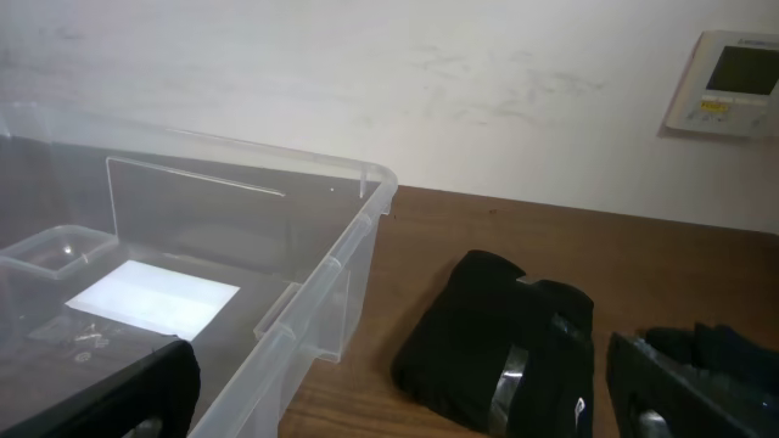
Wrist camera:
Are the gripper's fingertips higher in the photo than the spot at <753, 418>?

Yes.

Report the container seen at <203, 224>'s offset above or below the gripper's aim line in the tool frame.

Down: 10.2 centimetres.

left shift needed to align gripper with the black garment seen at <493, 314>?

No.

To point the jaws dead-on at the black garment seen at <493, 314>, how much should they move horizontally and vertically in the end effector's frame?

Right: 8.1 centimetres; down: 12.2 centimetres.

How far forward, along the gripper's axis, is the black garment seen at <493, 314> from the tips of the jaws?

17.4 centimetres.

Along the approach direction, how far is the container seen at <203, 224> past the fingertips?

29.0 centimetres.

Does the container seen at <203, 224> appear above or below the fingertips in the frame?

Above.

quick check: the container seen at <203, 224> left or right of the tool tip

Left.

